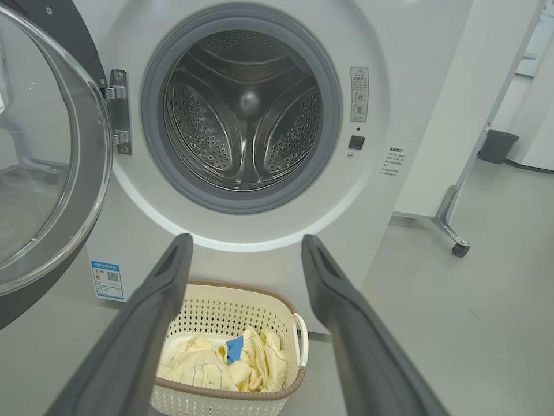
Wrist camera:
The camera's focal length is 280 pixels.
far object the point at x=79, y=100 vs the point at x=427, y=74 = the point at x=427, y=74
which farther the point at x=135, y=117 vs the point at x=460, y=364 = the point at x=460, y=364
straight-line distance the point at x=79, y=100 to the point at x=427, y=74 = 47.3 cm
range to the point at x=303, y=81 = 45.6 cm
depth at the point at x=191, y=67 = 44.3 cm
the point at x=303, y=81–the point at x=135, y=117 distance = 28.7 cm
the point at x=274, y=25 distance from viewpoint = 40.1 cm
